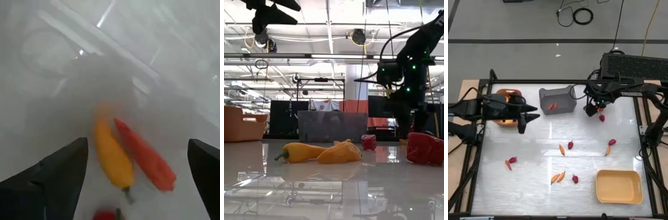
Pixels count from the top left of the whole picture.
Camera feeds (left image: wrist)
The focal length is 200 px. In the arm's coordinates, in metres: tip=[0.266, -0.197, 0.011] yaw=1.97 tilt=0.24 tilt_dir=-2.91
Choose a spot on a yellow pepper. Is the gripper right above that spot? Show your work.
Yellow pepper: pixel (110, 157)
Spot straight below the gripper: (137, 139)
Error right in the picture: about -0.016 m
Error up in the picture: about -0.008 m
Picture right, in the arm's axes = (cos(yaw), sin(yaw)) = (cos(1.97), sin(1.97)) = (-0.389, 0.921)
Picture up, in the arm's axes = (-sin(yaw), cos(yaw)) = (-0.921, -0.389)
Move = error right * picture right + error up * picture up = -0.016 * (-0.389, 0.921) + (-0.008) * (-0.921, -0.389) = (0.014, -0.012) m
Target = tip + move = (0.266, -0.197) + (0.014, -0.012) = (0.280, -0.209) m
Length of the move = sqrt(0.014^2 + (-0.012)^2) = 0.018 m
Lined up (within 0.02 m)? 0.018 < 0.02, so yes
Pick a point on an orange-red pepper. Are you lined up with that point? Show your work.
Orange-red pepper: pixel (148, 164)
Spot straight below the gripper: (137, 139)
Error right in the picture: about 0.006 m
Error up in the picture: about -0.016 m
Picture right, in the arm's axes = (cos(yaw), sin(yaw)) = (cos(1.97), sin(1.97)) = (-0.389, 0.921)
Picture up, in the arm's axes = (-sin(yaw), cos(yaw)) = (-0.921, -0.389)
Move = error right * picture right + error up * picture up = 0.006 * (-0.389, 0.921) + (-0.016) * (-0.921, -0.389) = (0.012, 0.012) m
Target = tip + move = (0.266, -0.197) + (0.012, 0.012) = (0.278, -0.185) m
Length of the move = sqrt(0.012^2 + 0.012^2) = 0.017 m
Lined up (within 0.02 m)? 0.017 < 0.02, so yes
